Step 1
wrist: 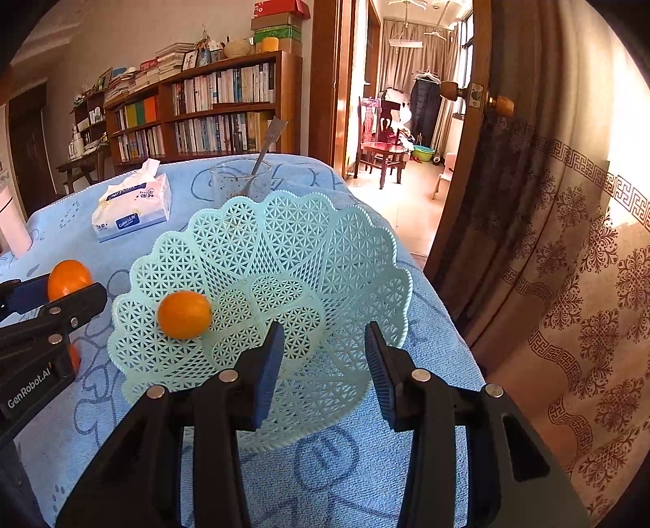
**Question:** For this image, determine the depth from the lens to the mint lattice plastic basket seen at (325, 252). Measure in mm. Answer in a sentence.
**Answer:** Measured from the camera, the mint lattice plastic basket seen at (325, 252) is 216 millimeters away.

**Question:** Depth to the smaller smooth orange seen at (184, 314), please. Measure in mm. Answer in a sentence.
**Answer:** The distance between the lens and the smaller smooth orange seen at (184, 314) is 157 millimeters.

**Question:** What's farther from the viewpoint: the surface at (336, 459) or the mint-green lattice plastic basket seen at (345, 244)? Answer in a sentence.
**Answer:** For the surface at (336, 459) versus the mint-green lattice plastic basket seen at (345, 244), the deeper object is the mint-green lattice plastic basket seen at (345, 244).

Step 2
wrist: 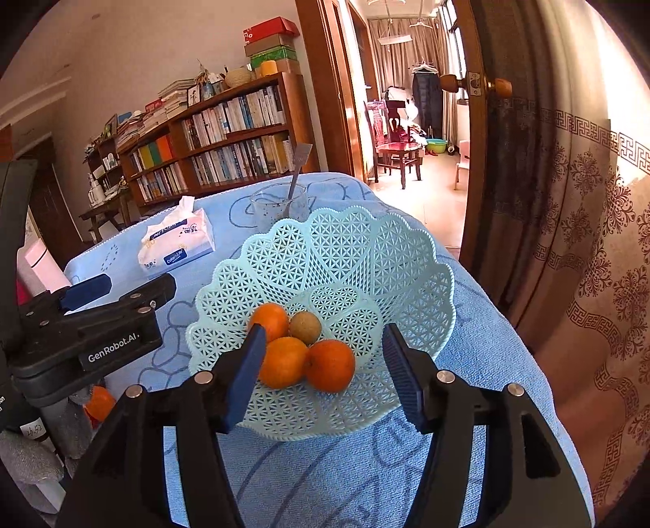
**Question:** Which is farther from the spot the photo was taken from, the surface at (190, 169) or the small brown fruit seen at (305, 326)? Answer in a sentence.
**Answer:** Comparing the small brown fruit seen at (305, 326) and the surface at (190, 169), the more distant object is the surface at (190, 169).

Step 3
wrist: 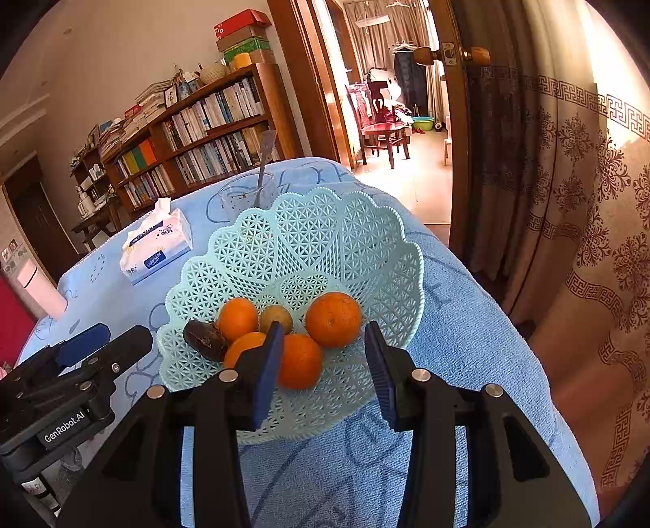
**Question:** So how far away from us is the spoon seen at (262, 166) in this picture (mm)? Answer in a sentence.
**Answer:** Relative to the camera, the spoon seen at (262, 166) sits at a depth of 309 millimeters.

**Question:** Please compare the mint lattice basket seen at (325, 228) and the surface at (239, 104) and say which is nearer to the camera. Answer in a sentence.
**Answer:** In the comparison between the mint lattice basket seen at (325, 228) and the surface at (239, 104), the closer to the camera is the mint lattice basket seen at (325, 228).

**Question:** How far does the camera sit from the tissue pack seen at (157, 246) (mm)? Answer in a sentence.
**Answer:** In this image, the depth of the tissue pack seen at (157, 246) is roughly 316 millimeters.

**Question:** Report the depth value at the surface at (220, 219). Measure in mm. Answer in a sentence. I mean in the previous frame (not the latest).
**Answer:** The surface at (220, 219) appears at a camera distance of 435 millimeters.

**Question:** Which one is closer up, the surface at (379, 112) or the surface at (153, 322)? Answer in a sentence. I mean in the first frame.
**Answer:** Looking at the surface at (379, 112) and the surface at (153, 322), what sits nearer the lens is the surface at (153, 322).

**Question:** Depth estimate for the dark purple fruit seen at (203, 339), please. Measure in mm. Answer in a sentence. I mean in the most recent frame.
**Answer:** Seen from the camera, the dark purple fruit seen at (203, 339) lies at a depth of 164 millimeters.

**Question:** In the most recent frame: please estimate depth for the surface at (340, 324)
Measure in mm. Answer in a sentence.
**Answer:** Looking through the camera, the surface at (340, 324) is about 159 millimeters away.

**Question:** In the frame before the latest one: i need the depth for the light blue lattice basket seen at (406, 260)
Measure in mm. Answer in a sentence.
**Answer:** The light blue lattice basket seen at (406, 260) sits 209 millimeters from the camera.

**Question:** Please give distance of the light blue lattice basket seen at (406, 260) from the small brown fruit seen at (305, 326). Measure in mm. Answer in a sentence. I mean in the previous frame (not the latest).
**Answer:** Measured point to point, the light blue lattice basket seen at (406, 260) and the small brown fruit seen at (305, 326) are 103 millimeters apart.

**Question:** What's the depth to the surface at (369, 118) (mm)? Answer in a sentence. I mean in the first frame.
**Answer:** Measured from the camera, the surface at (369, 118) is 2371 millimeters away.

